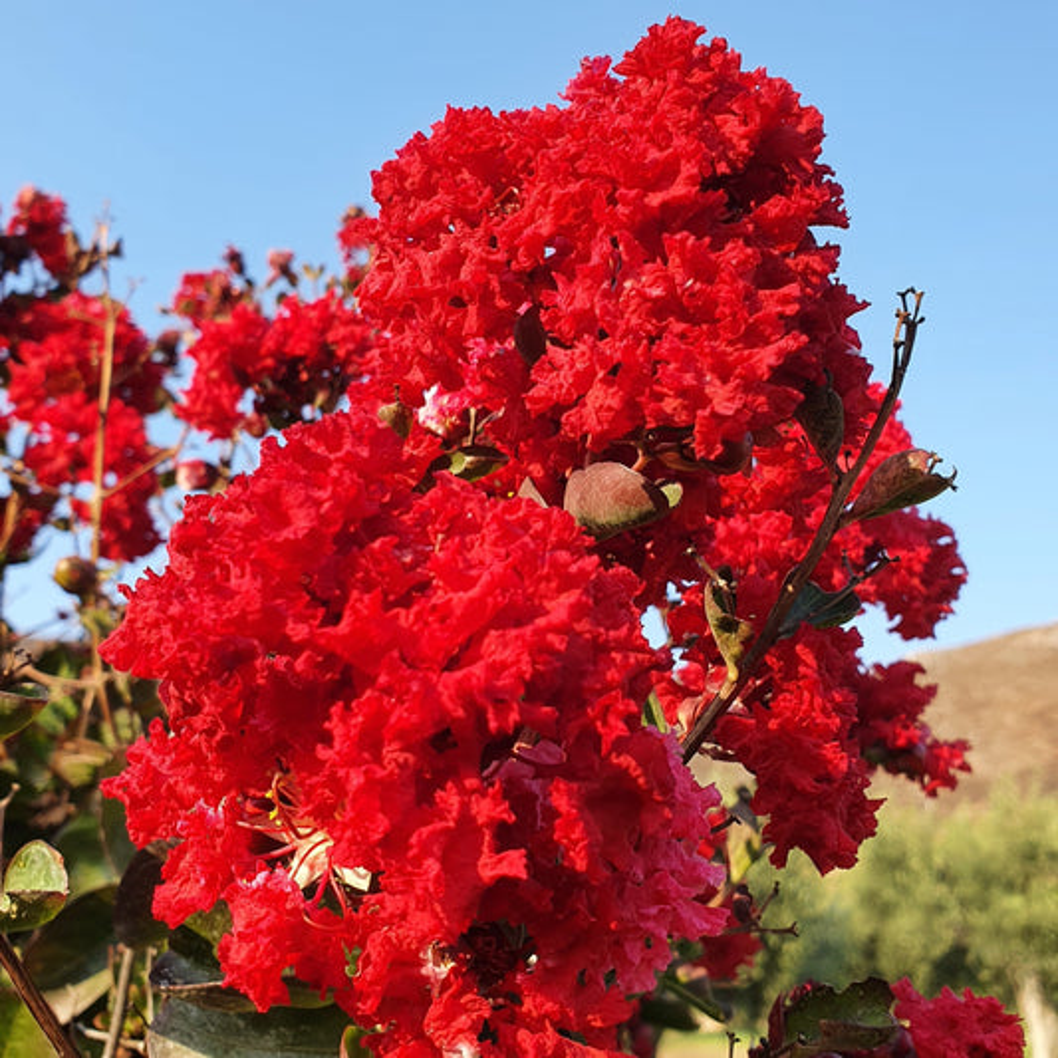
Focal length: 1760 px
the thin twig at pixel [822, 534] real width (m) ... 0.003
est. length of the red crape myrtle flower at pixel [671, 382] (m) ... 0.190
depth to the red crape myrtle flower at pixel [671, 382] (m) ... 0.392
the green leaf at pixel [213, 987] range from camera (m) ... 0.409
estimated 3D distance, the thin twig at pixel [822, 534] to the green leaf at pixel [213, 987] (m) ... 0.178
